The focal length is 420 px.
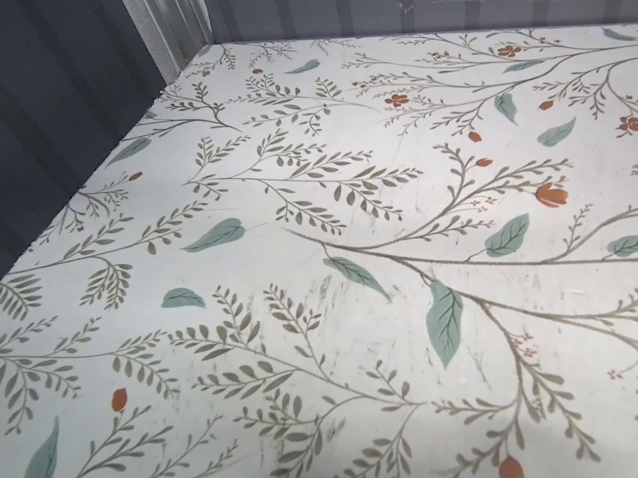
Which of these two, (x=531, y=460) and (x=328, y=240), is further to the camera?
(x=328, y=240)

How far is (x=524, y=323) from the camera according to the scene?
154 mm

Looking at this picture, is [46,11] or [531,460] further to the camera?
[46,11]

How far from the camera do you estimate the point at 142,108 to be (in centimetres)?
42.1

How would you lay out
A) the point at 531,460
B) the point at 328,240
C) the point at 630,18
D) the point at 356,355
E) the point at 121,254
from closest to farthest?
1. the point at 531,460
2. the point at 356,355
3. the point at 328,240
4. the point at 121,254
5. the point at 630,18

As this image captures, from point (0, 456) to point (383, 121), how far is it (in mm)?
238

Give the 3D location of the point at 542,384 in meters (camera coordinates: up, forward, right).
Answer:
(-0.049, 0.136, 0.081)

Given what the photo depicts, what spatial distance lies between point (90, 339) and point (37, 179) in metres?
0.170

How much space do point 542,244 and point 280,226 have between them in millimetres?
131

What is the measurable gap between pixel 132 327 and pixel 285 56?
0.238 metres

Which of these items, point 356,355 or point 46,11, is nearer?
point 356,355

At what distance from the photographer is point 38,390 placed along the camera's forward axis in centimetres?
19.9

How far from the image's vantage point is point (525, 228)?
0.187 m

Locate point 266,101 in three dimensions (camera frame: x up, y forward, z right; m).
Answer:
(0.089, 0.323, -0.033)

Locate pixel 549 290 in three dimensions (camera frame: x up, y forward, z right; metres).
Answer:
(-0.020, 0.161, 0.096)

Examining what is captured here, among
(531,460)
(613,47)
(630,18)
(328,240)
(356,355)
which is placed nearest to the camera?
(531,460)

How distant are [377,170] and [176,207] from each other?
115 mm

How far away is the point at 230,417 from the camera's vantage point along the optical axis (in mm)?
164

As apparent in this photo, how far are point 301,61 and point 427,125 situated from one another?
0.136 metres

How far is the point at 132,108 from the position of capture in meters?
0.413

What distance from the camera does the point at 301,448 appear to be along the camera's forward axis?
0.148 m

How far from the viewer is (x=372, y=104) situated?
11.37 inches

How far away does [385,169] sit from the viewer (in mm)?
240
